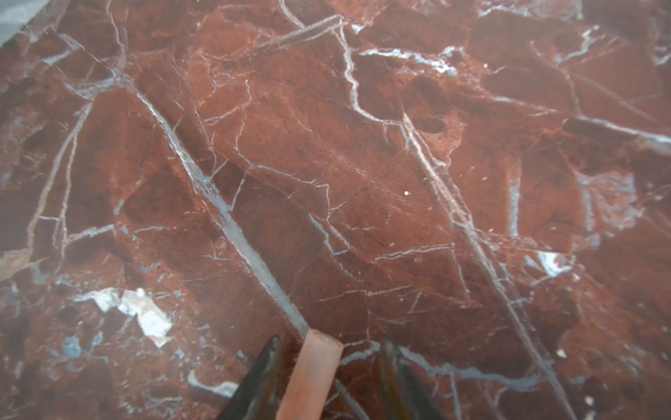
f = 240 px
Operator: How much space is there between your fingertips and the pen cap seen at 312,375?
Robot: 1.0 centimeters
